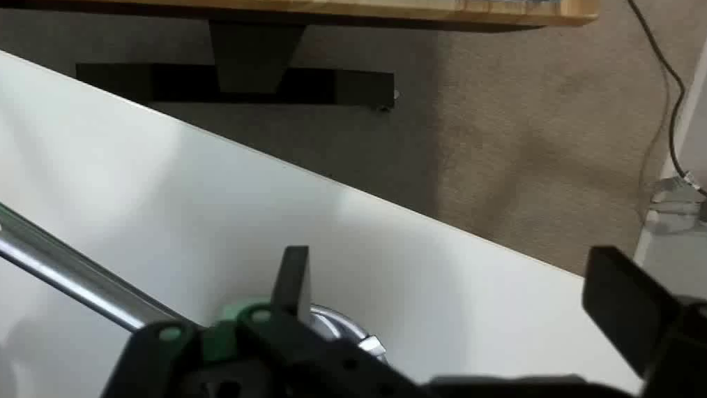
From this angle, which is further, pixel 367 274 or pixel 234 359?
pixel 367 274

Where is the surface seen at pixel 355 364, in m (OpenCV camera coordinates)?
(0.000, 0.030, 0.092)

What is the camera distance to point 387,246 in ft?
1.437

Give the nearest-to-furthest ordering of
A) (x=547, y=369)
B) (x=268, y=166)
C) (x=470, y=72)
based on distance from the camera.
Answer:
1. (x=268, y=166)
2. (x=547, y=369)
3. (x=470, y=72)

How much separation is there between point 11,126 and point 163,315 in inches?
8.07

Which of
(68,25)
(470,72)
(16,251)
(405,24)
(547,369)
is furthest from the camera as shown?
(470,72)

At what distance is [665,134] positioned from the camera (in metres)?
1.507

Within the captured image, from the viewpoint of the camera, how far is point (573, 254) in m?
1.437

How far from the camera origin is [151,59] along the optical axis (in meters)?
1.195

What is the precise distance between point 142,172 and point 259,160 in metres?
0.090

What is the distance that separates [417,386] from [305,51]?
1240mm

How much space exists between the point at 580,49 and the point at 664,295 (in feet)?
4.898

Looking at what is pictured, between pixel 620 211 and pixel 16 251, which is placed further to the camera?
pixel 620 211

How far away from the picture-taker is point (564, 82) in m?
1.430

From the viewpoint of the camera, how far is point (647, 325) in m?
0.128

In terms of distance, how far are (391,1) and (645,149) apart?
131.8 centimetres

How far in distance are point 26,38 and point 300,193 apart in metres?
1.057

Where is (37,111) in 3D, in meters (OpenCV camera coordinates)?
(-0.234, -0.065, 0.380)

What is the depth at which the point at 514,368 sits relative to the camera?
46.2 cm

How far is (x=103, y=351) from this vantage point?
38.8 cm

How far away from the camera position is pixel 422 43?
1333 millimetres

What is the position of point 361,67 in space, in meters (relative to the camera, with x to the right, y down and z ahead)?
(0.020, -0.329, 1.291)

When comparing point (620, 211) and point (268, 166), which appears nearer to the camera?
point (268, 166)
